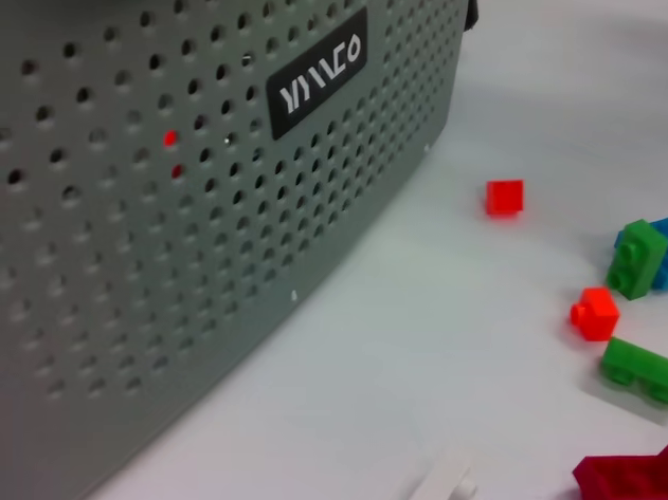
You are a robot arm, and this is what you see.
<question>Is distance camera to the red block seen at (505, 196) smaller than 10 cm? (yes/no)</question>
<answer>No</answer>
<question>Where along the depth axis is the bin wall seen at (152, 261), counting from the camera?</question>
<answer>17.7 cm</answer>
<question>Is the distance from the camera to the point at (326, 367) smaller than the distance from the camera to the point at (204, 279)? (yes/no)</question>
<answer>No</answer>
<question>So how far away from us is the point at (571, 20) in this picture?</question>
<answer>51.4 cm</answer>
<question>Depth estimate for the point at (228, 320), please.</question>
<answer>22.1 cm</answer>
<question>Tell me the distance from the viewpoint to the point at (664, 450).</question>
<answer>21.3 cm</answer>
<question>distance from the point at (613, 217) to the bin wall seen at (152, 261)?</question>
<answer>23.9 cm</answer>
